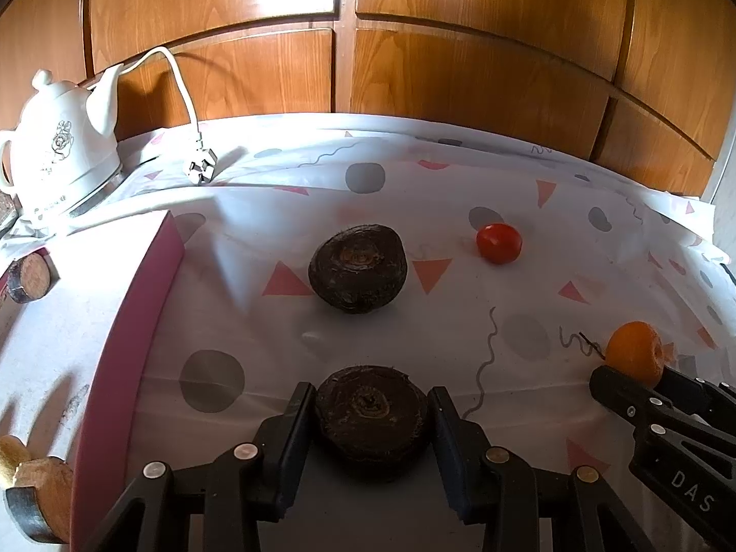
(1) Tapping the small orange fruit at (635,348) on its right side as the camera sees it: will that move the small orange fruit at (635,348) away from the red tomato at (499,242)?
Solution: No.
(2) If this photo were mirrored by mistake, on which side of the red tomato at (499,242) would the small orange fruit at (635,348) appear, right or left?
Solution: Left.
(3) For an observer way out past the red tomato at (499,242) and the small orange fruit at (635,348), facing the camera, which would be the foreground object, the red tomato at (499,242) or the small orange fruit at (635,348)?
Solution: The red tomato.
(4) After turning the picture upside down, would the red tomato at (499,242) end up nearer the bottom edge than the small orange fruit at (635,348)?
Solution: Yes.
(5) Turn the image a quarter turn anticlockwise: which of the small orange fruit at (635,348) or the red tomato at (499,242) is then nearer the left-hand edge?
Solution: The red tomato.
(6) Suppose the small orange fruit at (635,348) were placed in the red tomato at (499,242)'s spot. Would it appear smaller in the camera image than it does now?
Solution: Yes.
